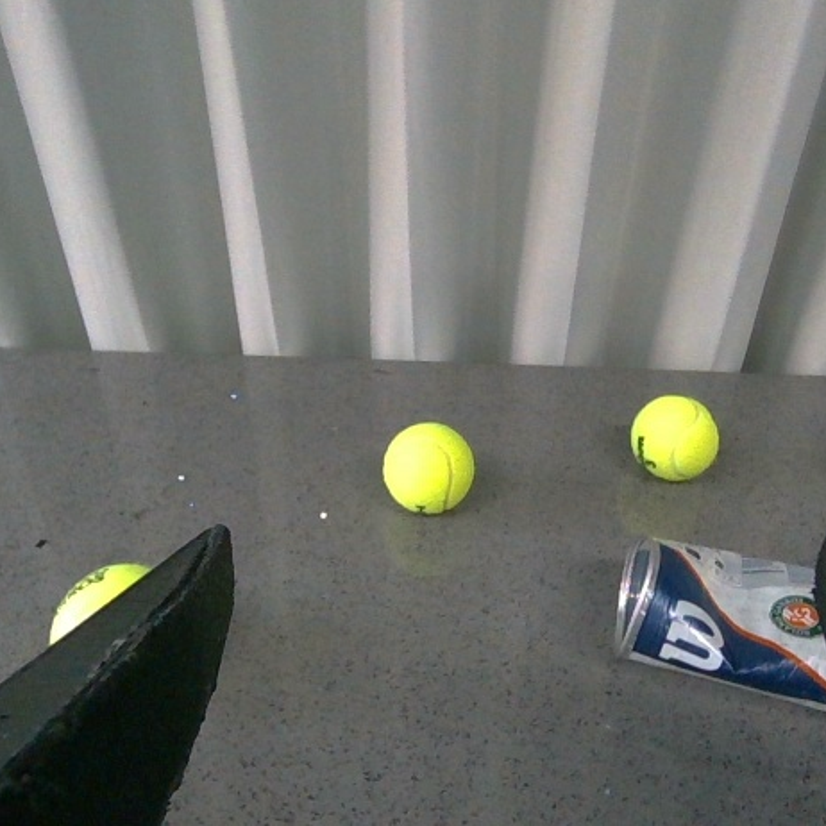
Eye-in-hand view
[request] If this image had been mistakenly mirrored left-to-right, on which side of the yellow-green ball at (x=674, y=437) would the tennis ball at (x=428, y=463) appear, left or right?
[reply] right
[request] Suppose the camera were aimed squarely at the tennis ball at (x=428, y=463). Which way, left or right, should it pan to center the yellow-green ball at (x=674, y=437)?
[reply] right
